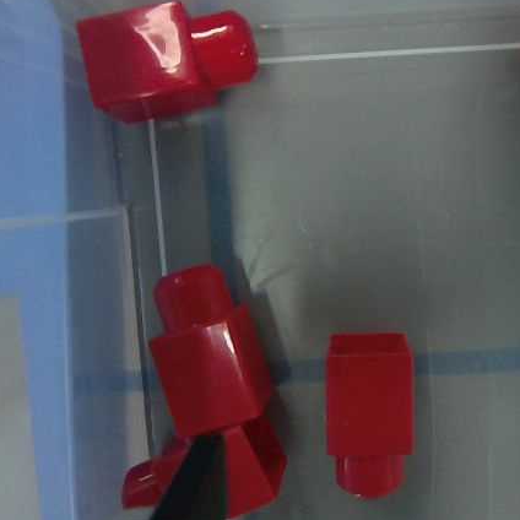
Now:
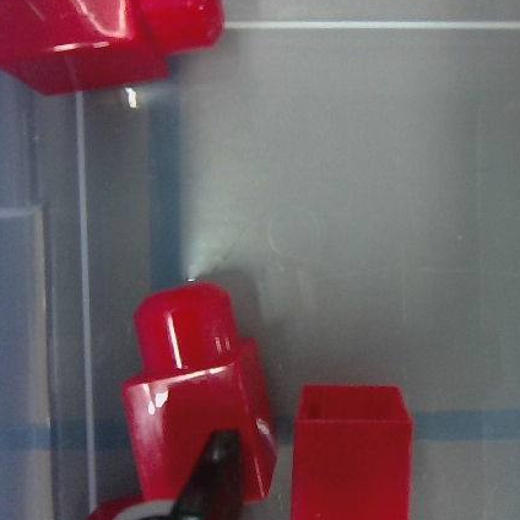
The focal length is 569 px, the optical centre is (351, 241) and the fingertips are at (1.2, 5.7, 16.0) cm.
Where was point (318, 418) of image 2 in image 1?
[343, 354]
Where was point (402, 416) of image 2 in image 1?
[405, 350]
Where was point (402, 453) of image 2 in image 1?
[405, 376]
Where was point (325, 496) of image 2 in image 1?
[351, 408]
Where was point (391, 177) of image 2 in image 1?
[393, 172]
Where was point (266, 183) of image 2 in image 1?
[296, 181]
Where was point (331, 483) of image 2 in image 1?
[356, 399]
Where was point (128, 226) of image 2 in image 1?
[192, 219]
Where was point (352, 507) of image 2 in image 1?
[373, 416]
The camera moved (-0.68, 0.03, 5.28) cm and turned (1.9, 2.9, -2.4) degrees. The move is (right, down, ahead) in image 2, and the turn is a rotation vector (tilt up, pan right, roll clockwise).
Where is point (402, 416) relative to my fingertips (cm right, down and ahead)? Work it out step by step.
Match in image 1: (405, 350)
Lens distortion: small
Corrected for the turn = (405, 350) rotated by (-1.9, -2.9, 2.4) degrees = (371, 371)
Shift in y = 371 - 416 = -45 px
Pixels from centre = 371 - 241 = 130 px
Depth = (focal length · move down - pixels from centre · move ahead) / shift = (569 · 0.03 - 130 · 5.28) / (-45) = (17.07 - 686.4) / (-45) = -669.33 / (-45) = 14.9 cm
Right of the camera = (x - centre x) · depth / focal length = (402 - 351) · 14.9 / 569 = 1.3 cm
Down from the camera = (y - centre y) · depth / focal length = (416 - 241) · 14.9 / 569 = 4.6 cm
From the fingertips = (right, down, depth) - fingertips = (1.3, 4.6, 14.9) - (1.2, 5.7, 16.0) = (0.1, -1.1, -1.1) cm
Between the fingers? maybe
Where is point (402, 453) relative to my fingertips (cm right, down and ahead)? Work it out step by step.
Match in image 1: (405, 376)
Lens distortion: small
Corrected for the turn = (405, 376) rotated by (-1.9, -2.9, 2.4) degrees = (370, 397)
Shift in y = 397 - 453 = -56 px
Pixels from centre = 397 - 241 = 156 px
Depth = (focal length · move down - pixels from centre · move ahead) / shift = (569 · 0.03 - 156 · 5.28) / (-56) = (17.07 - 823.68) / (-56) = -806.61 / (-56) = 14.4 cm
Right of the camera = (x - centre x) · depth / focal length = (402 - 351) · 14.4 / 569 = 1.3 cm
Down from the camera = (y - centre y) · depth / focal length = (453 - 241) · 14.4 / 569 = 5.4 cm
From the fingertips = (right, down, depth) - fingertips = (1.3, 5.4, 14.4) - (1.2, 5.7, 16.0) = (0.1, -0.3, -1.6) cm
Between the fingers? yes
